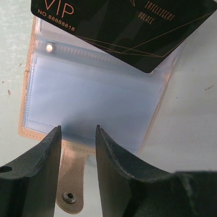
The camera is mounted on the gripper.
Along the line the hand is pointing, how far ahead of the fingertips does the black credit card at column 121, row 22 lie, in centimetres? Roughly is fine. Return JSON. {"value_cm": 2}
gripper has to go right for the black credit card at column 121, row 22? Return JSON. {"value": true}
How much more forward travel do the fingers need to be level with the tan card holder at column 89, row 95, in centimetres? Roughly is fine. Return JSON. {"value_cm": 2}
